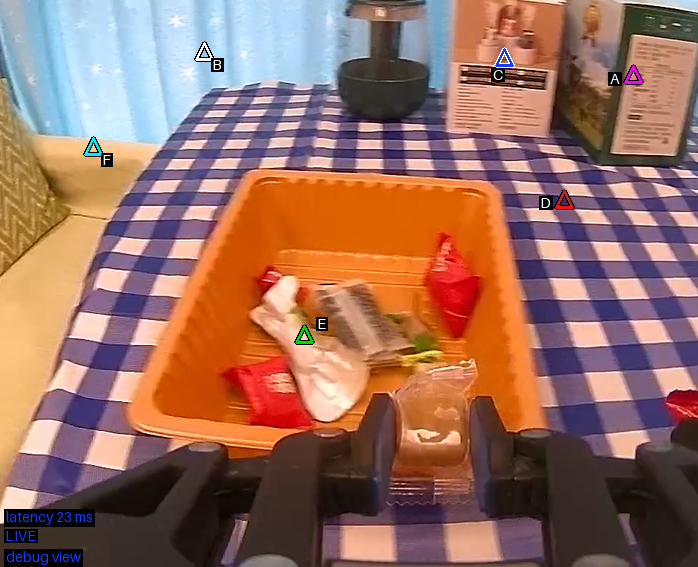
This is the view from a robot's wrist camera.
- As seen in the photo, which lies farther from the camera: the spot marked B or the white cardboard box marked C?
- the spot marked B
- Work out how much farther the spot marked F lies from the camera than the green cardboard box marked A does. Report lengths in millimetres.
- 592mm
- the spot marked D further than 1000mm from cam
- no
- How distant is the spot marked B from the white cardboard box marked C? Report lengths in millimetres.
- 673mm
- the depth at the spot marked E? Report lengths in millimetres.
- 375mm
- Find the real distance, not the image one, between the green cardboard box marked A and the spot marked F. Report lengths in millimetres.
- 1067mm
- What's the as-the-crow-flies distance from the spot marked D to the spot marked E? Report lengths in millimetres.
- 331mm
